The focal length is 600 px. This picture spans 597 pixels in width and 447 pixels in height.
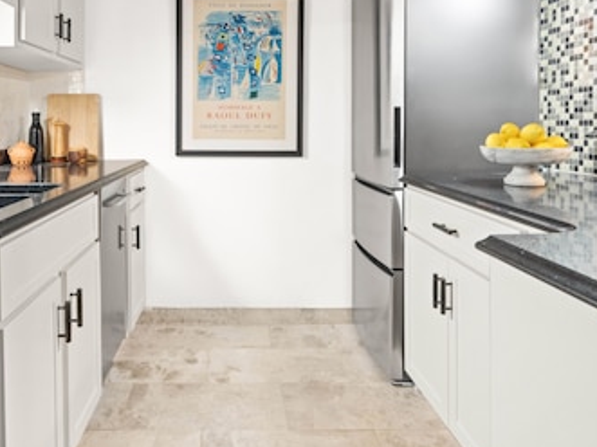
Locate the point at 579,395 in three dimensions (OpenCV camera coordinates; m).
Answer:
(0.37, 0.23, 0.87)

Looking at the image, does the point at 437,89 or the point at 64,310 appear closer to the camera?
the point at 64,310

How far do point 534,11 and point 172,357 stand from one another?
89.9 inches

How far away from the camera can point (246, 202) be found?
3.47 m

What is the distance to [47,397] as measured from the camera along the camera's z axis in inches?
65.3

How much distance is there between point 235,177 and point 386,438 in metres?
1.70

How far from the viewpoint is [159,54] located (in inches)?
130

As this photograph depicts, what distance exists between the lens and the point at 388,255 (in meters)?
2.69

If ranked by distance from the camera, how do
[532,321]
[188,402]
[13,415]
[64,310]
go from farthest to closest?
[188,402], [64,310], [13,415], [532,321]

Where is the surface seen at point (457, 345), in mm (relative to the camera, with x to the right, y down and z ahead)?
(524, 400, 2117)

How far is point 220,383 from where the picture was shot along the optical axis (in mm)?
2678

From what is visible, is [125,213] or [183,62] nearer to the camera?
[125,213]

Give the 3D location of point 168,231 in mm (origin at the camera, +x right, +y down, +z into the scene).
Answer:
(-764, 43, 3447)

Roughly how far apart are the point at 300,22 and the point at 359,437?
218 centimetres

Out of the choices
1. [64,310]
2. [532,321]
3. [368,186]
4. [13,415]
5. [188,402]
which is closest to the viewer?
[532,321]

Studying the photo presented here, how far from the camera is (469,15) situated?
2.54m

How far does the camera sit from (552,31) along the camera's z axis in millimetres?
2603

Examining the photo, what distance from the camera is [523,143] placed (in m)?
2.09

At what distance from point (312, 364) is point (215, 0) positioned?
203 cm

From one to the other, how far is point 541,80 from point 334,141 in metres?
1.16

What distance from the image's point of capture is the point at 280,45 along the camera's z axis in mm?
3323

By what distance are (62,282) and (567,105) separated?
2.08 metres

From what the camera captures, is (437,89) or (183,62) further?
(183,62)
